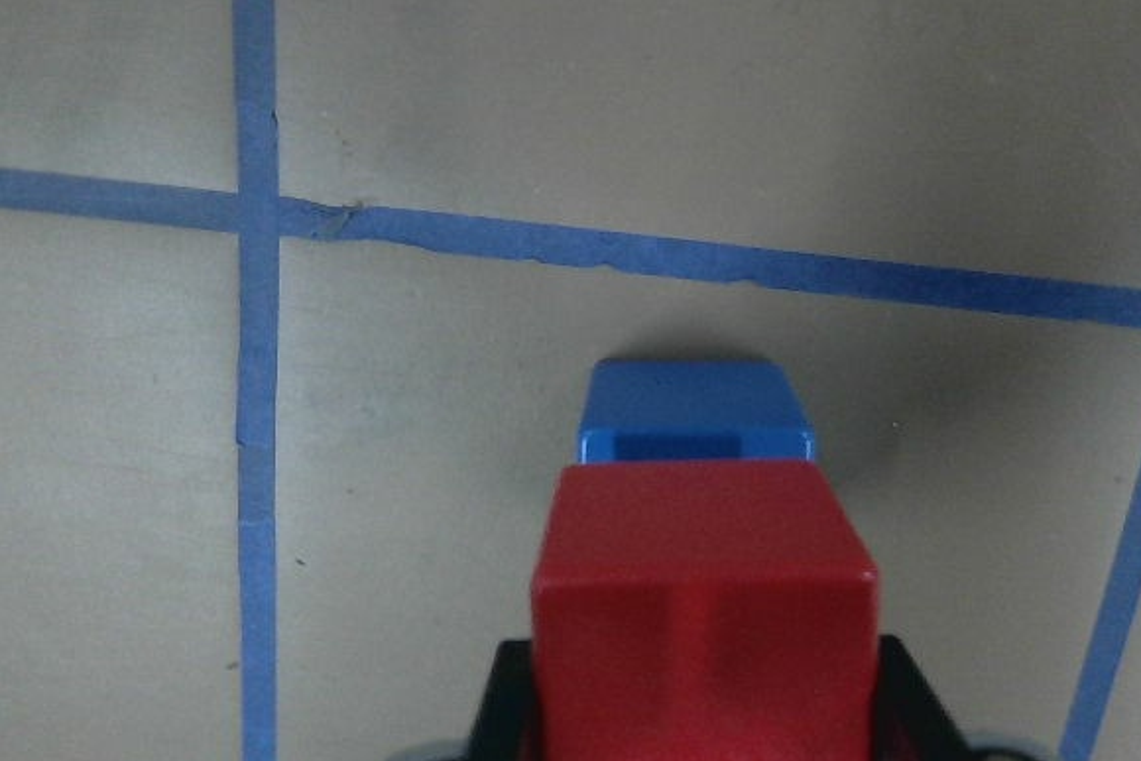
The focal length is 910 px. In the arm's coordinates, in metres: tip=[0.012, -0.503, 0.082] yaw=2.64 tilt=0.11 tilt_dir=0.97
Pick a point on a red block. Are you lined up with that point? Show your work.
Red block: pixel (707, 592)
Spot straight below the gripper: (697, 689)
Error right in the picture ≈ 0.001 m
Error up in the picture ≈ 0.030 m
Picture right, in the arm's axes = (cos(yaw), sin(yaw)) = (cos(2.64), sin(2.64)) = (-0.877, 0.481)
Picture up, in the arm's axes = (-sin(yaw), cos(yaw)) = (-0.481, -0.877)
Move = error right × picture right + error up × picture up = 0.001 × (-0.877, 0.481) + 0.030 × (-0.481, -0.877) = (-0.015, -0.026) m
Target = tip + move = (0.012, -0.503) + (-0.015, -0.026) = (-0.003, -0.529) m
Distance to move = √((-0.015)² + (-0.026)²) = 0.030 m
Lined up (within 0.02 m)? 0.030 ≥ 0.02, so no
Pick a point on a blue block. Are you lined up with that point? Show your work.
Blue block: pixel (650, 408)
Spot straight below the gripper: (697, 689)
Error right in the picture ≈ -0.008 m
Error up in the picture ≈ 0.039 m
Picture right, in the arm's axes = (cos(yaw), sin(yaw)) = (cos(2.64), sin(2.64)) = (-0.877, 0.481)
Picture up, in the arm's axes = (-sin(yaw), cos(yaw)) = (-0.481, -0.877)
Move = error right × picture right + error up × picture up = -0.008 × (-0.877, 0.481) + 0.039 × (-0.481, -0.877) = (-0.012, -0.038) m
Target = tip + move = (0.012, -0.503) + (-0.012, -0.038) = (0.000, -0.541) m
Distance to move = √((-0.012)² + (-0.038)²) = 0.040 m
Lined up (within 0.02 m)? 0.040 ≥ 0.02, so no
